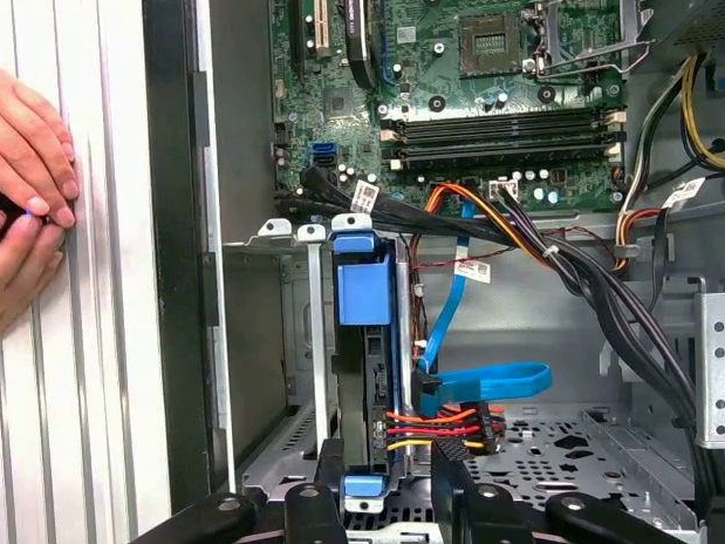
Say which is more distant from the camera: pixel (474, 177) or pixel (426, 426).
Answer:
Pixel (474, 177)
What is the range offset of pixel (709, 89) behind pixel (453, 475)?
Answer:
196mm
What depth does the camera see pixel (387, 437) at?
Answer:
197mm
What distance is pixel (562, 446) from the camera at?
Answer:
288mm
